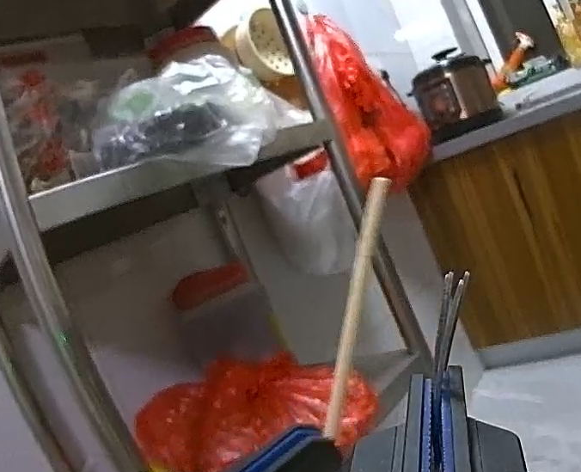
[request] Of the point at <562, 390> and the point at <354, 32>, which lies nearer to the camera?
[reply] the point at <562, 390>
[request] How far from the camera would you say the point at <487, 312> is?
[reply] 166 cm
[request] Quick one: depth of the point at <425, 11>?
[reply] 193 cm
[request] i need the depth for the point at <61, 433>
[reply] 78 cm
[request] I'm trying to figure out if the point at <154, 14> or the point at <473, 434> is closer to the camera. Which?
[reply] the point at <473, 434>
